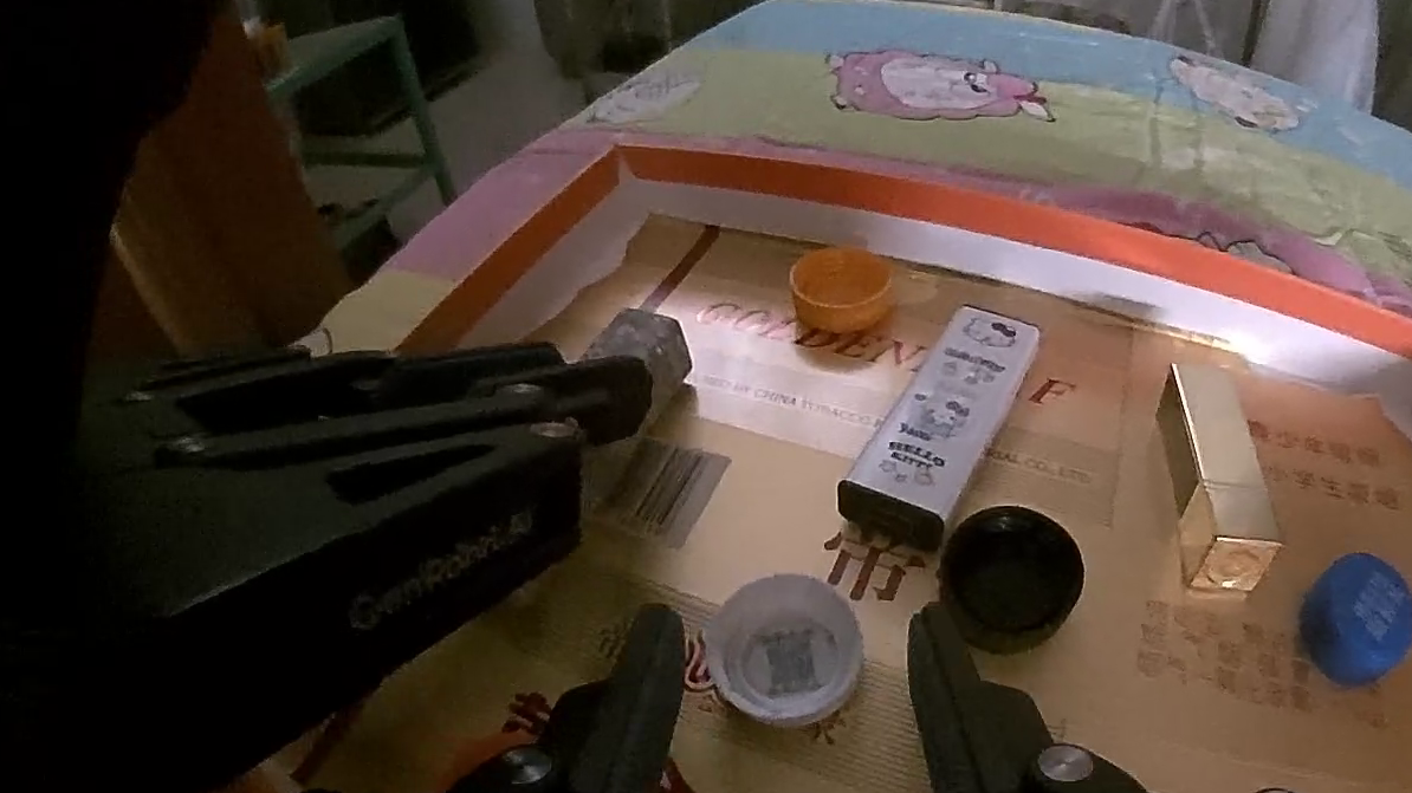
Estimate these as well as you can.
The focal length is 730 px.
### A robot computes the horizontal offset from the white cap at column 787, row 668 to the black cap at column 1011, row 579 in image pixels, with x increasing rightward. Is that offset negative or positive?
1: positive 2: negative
1

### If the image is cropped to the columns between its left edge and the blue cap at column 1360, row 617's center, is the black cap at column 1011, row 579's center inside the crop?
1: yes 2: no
1

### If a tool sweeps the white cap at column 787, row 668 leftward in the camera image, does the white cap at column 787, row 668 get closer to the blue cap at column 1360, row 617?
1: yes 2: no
2

